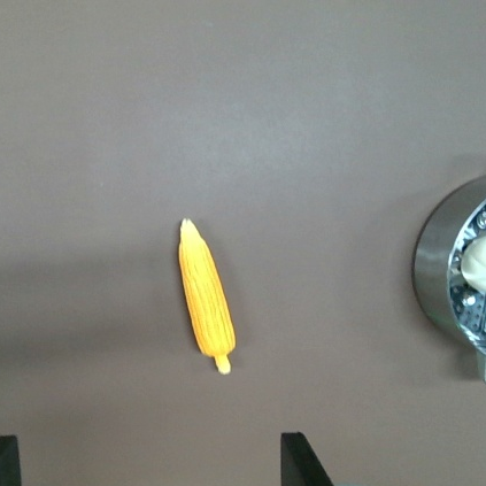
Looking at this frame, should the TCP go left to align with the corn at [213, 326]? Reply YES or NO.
NO
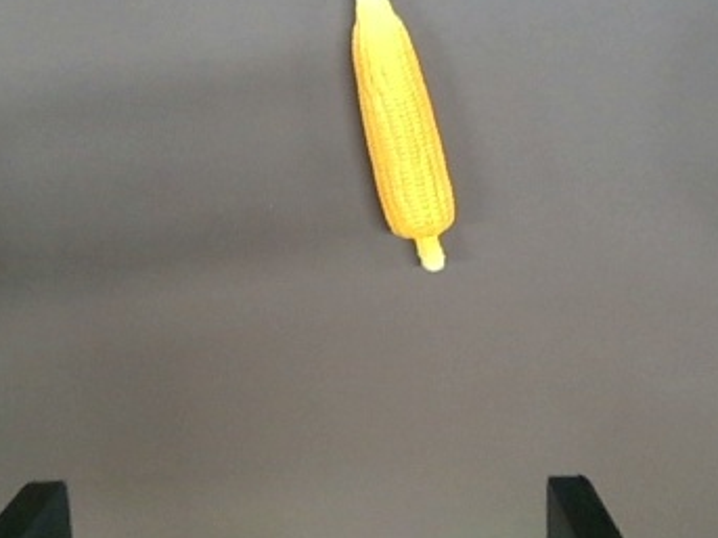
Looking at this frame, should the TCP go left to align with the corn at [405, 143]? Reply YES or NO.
NO
